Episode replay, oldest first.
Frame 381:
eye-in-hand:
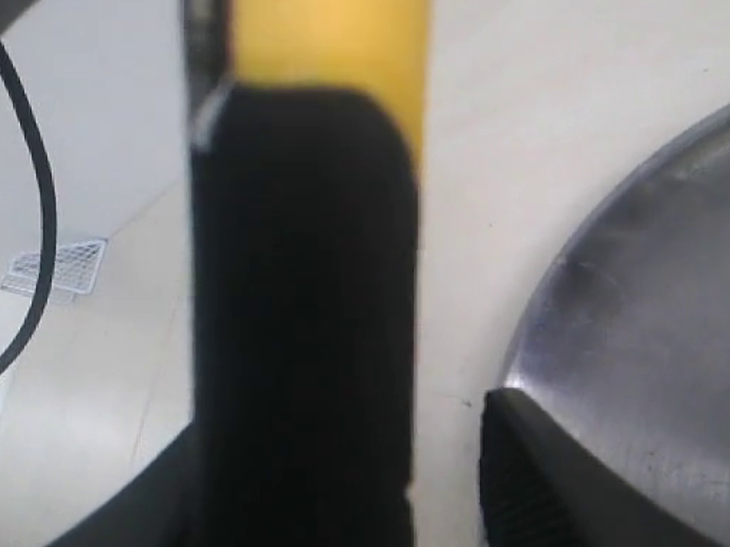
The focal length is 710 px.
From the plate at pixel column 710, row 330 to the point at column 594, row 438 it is 4 cm.
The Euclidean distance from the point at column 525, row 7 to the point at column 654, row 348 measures 19 cm.
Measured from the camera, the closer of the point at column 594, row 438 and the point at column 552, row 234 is the point at column 594, row 438.
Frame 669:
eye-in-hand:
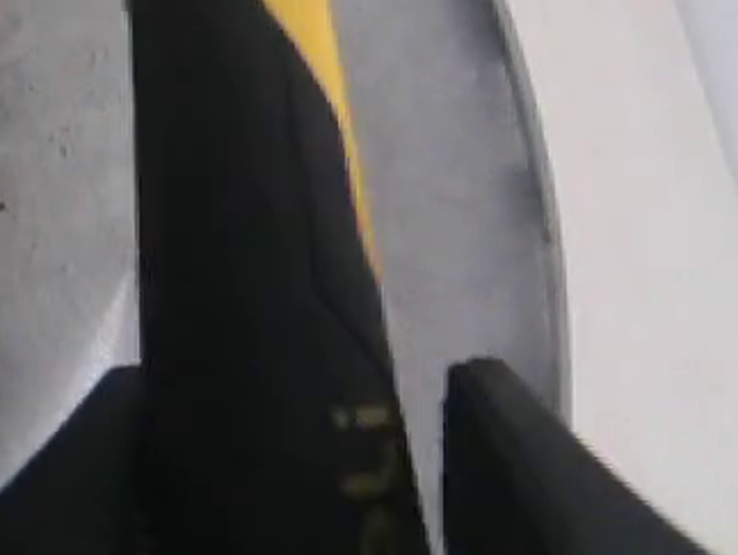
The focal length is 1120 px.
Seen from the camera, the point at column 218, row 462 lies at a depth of 10 cm.
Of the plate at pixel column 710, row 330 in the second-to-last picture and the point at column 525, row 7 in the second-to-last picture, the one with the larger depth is the point at column 525, row 7 in the second-to-last picture.
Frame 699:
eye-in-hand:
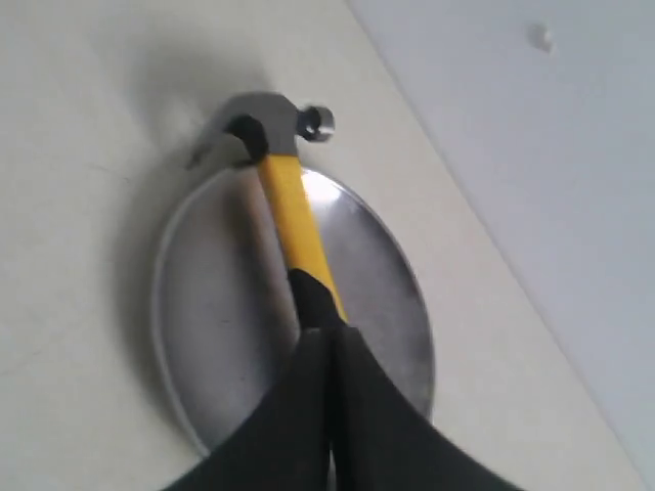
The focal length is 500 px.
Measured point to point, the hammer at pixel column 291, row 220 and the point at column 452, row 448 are 21 cm apart.
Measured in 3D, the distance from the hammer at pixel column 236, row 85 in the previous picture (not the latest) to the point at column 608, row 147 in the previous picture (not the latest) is 25 cm.
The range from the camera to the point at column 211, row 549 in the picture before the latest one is 9 cm.
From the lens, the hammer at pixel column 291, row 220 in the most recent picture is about 28 cm away.
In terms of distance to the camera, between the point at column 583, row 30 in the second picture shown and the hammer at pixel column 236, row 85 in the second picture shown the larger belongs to the point at column 583, row 30 in the second picture shown.
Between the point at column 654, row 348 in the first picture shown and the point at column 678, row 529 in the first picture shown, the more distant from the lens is the point at column 654, row 348 in the first picture shown.
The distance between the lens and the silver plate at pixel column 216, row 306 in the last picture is 27 cm.
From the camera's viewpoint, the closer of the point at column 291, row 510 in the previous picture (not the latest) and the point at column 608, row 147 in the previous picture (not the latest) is the point at column 291, row 510 in the previous picture (not the latest).
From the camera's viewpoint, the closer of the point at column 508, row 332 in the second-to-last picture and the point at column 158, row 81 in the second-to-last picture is the point at column 158, row 81 in the second-to-last picture.
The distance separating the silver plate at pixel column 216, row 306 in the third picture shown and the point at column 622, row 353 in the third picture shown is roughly 42 cm.
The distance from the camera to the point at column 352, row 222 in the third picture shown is 37 cm.
